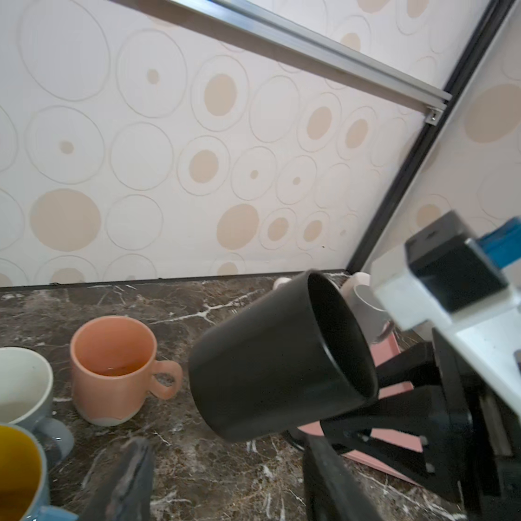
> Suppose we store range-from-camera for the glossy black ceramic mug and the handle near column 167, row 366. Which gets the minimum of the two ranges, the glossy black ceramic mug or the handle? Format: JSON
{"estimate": "the glossy black ceramic mug"}
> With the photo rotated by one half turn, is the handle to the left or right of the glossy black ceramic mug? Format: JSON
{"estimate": "right"}
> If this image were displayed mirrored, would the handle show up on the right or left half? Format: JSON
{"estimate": "right"}
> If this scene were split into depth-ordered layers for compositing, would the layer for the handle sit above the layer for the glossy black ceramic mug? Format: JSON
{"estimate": "no"}
